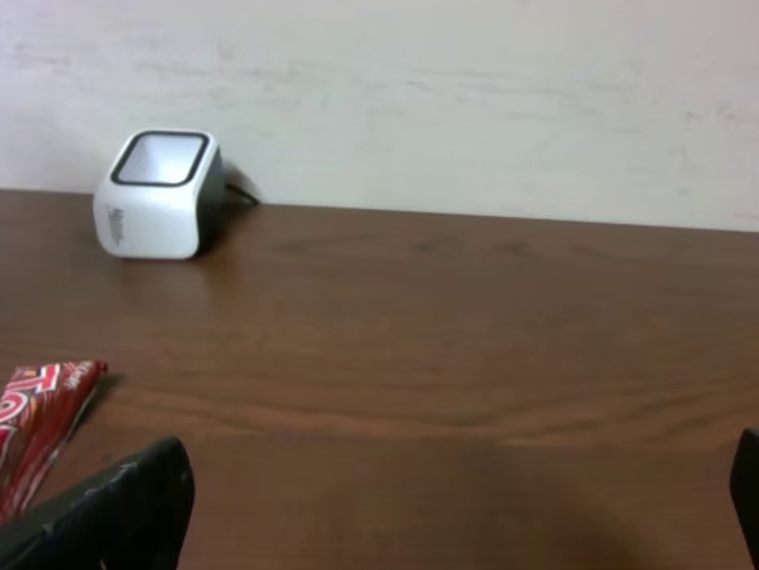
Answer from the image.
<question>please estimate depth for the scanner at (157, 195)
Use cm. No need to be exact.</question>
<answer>45 centimetres</answer>
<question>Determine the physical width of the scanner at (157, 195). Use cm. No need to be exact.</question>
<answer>12 centimetres</answer>
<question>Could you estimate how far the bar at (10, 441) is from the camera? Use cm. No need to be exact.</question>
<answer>26 centimetres</answer>
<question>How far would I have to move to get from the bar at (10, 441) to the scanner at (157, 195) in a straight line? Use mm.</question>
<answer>250 millimetres</answer>
